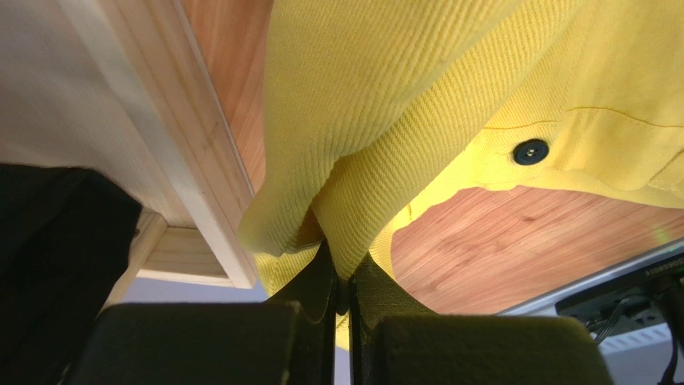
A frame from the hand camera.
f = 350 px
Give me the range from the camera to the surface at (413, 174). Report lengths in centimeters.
The depth is 9.1 cm.
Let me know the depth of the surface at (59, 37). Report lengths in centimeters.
19.5 cm from the camera.
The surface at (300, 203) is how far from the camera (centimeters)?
Roughly 10.4 cm from the viewpoint.
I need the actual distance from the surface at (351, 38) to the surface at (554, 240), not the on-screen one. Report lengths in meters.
Close to 0.244 m.
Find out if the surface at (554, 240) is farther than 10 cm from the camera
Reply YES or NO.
YES.
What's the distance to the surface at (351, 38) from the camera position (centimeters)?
8.0 cm.
